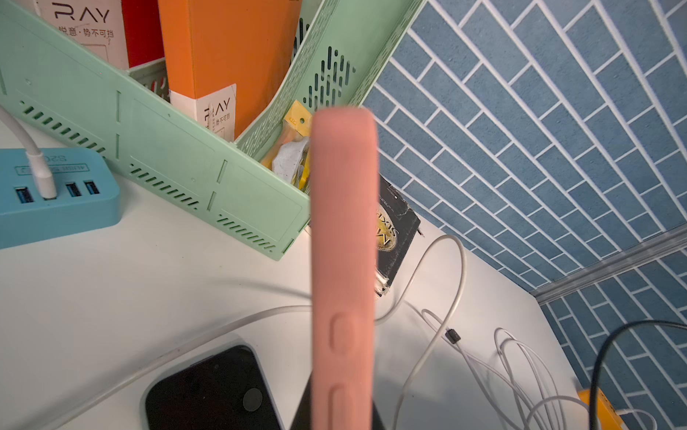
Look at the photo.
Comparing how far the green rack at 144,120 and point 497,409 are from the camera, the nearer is the green rack at 144,120.
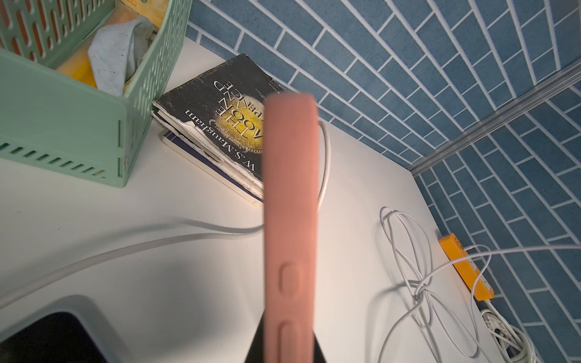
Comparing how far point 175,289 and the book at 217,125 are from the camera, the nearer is point 175,289.
